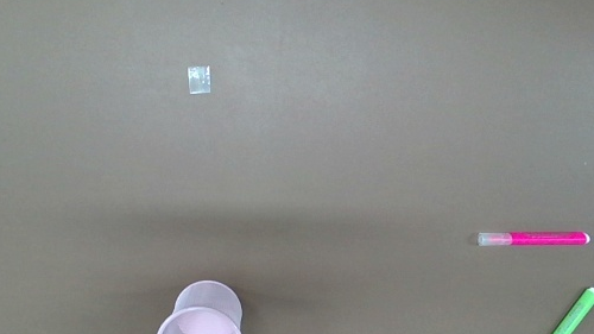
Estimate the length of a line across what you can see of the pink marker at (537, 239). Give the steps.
Actual span ~ 13.6 cm
Opposite edges: (476, 239), (589, 239)
Span in pixels = 589 - 476 = 113 px
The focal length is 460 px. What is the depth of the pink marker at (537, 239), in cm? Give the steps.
Depth = focal length * actual span / span in pixels = 460 * 13.6 / 113 = 55.4 cm
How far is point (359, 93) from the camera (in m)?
0.526
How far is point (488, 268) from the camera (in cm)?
55.7
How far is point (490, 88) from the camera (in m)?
0.525
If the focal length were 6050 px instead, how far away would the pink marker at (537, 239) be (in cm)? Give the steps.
Depth = focal length * actual span / span in pixels = 6050 * 13.6 / 113 = 728.1 cm
